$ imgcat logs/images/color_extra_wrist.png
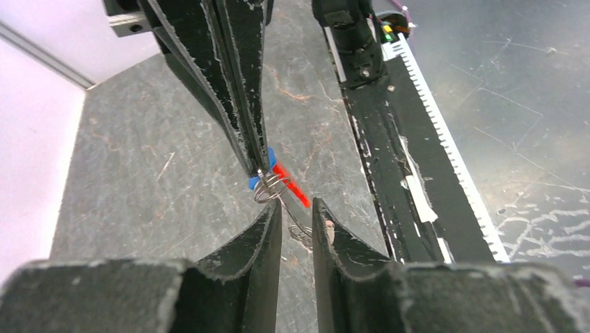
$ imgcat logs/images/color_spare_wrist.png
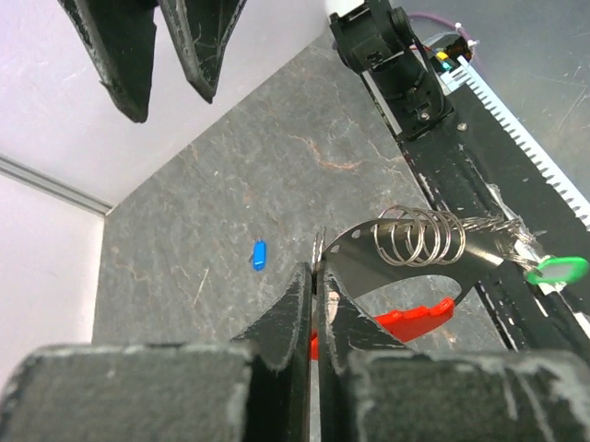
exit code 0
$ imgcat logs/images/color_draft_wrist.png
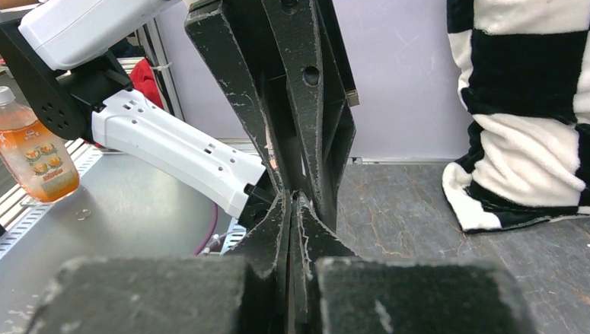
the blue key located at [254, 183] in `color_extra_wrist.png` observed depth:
156 millimetres
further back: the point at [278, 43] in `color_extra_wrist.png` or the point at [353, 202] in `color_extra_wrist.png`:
The point at [278, 43] in `color_extra_wrist.png`
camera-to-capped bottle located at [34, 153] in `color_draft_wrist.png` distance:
525 millimetres
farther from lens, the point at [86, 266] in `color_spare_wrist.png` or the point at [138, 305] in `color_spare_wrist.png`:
The point at [86, 266] in `color_spare_wrist.png`
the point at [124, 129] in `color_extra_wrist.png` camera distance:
730 millimetres
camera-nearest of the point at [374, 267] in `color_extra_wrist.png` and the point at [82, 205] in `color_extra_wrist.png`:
The point at [374, 267] in `color_extra_wrist.png`
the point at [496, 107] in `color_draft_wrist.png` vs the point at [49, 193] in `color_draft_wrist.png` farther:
The point at [49, 193] in `color_draft_wrist.png`
